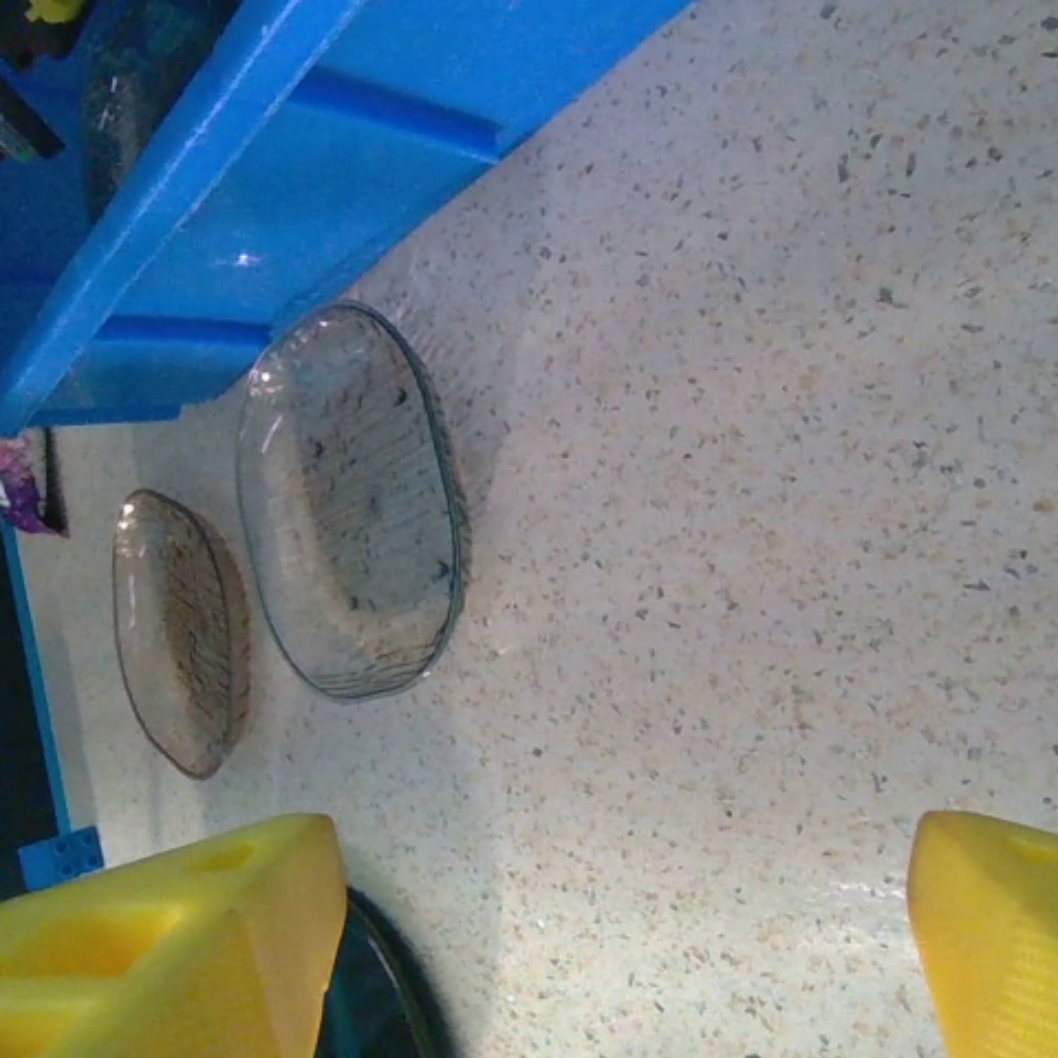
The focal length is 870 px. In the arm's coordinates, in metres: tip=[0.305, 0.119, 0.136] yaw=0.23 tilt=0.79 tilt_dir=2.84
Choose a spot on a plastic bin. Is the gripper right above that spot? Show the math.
Plastic bin: at (336, 120)
Going straight down, the gripper lands at: (1002, 654)
Gap right in the image ~ -0.135 m
Gap up in the image ~ 0.127 m
Image right, in the arm's axes = (cos(yaw), sin(yaw)) = (cos(0.23), sin(0.23)) = (0.974, 0.228)
Image up, in the arm's axes = (-sin(yaw), cos(yaw)) = (-0.228, 0.974)
Move = gap right * image right + gap up * image up = -0.135 * (0.974, 0.228) + 0.127 * (-0.228, 0.974) = (-0.160, 0.093) m
Target = tip + move = (0.305, 0.119) + (-0.160, 0.093) = (0.145, 0.212) m
Distance to move = sqrt((-0.160)**2 + 0.093**2) = 0.185 m
Lined up (within 0.02 m)? 0.185 >= 0.02, so no
